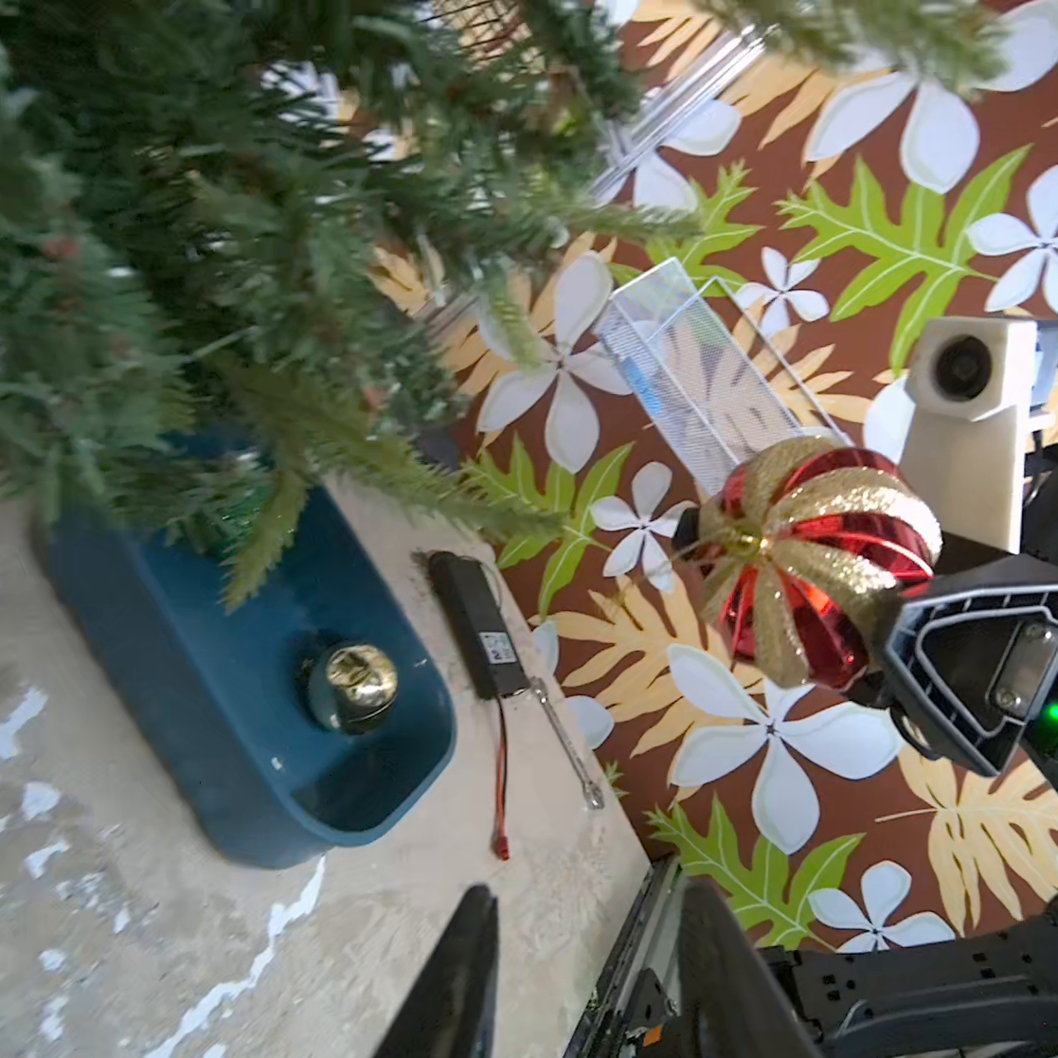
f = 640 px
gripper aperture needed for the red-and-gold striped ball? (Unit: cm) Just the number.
6.4
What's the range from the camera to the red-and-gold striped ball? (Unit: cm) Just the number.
17.4
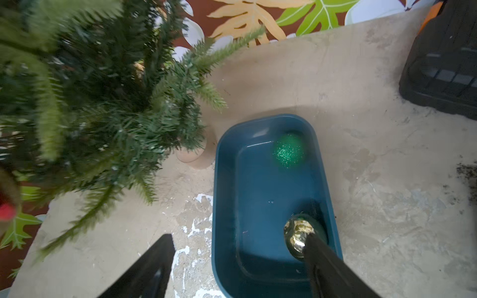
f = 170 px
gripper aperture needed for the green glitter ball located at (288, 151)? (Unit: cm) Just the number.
5.4
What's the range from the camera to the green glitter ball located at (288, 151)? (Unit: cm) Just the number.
27.6
